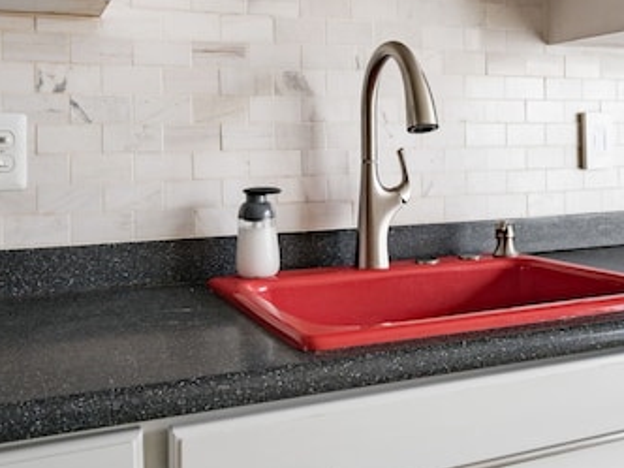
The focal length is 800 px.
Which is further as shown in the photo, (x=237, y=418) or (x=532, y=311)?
(x=532, y=311)

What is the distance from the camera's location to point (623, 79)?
1.75 m

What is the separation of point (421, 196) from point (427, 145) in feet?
0.34

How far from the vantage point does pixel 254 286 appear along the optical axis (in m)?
1.37

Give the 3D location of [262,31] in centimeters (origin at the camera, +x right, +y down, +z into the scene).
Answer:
(-9, -38, 148)

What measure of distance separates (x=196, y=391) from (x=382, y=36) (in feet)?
3.01

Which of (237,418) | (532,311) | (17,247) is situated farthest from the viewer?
(17,247)

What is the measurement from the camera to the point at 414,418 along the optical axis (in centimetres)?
95

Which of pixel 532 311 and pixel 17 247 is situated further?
pixel 17 247

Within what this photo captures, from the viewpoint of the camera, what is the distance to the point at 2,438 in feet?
2.66

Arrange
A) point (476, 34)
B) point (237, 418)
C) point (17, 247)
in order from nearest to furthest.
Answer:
1. point (237, 418)
2. point (17, 247)
3. point (476, 34)

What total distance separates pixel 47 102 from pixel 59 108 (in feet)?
0.06

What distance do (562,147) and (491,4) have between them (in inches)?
14.0

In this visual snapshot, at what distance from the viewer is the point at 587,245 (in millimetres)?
1734

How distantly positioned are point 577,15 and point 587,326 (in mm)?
819

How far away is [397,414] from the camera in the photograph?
3.09ft

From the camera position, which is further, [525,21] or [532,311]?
[525,21]

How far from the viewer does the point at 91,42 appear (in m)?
1.39

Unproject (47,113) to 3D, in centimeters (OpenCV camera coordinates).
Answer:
(-43, -20, 137)

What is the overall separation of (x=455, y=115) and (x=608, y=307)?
655 millimetres

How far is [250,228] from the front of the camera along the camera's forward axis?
4.61 feet

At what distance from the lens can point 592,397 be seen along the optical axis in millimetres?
1029

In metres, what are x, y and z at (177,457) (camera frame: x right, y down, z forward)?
(-0.13, 0.23, 0.87)
